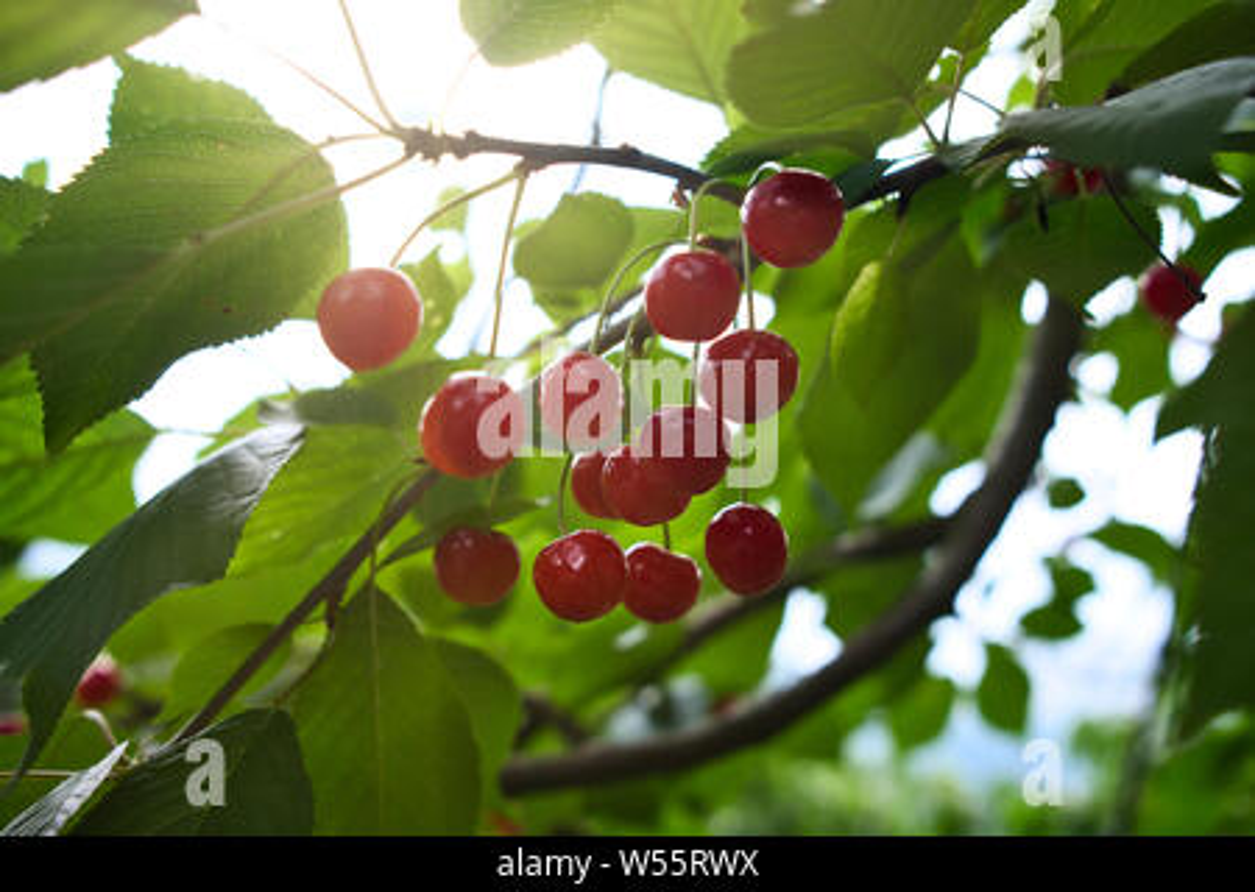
### To grasp the red cherry at <369, 316>, what opening width is needed?
about 2.0 cm

### To grasp the cluster of red cherries at <592, 411>, what opening width is needed?
about 8.3 cm

### What is the distance between the camera and the thick tree branch at <882, 631>?
about 52.9 cm

### How far off is the red cherry at <369, 316> from whoever took this picture?
about 30.9 cm

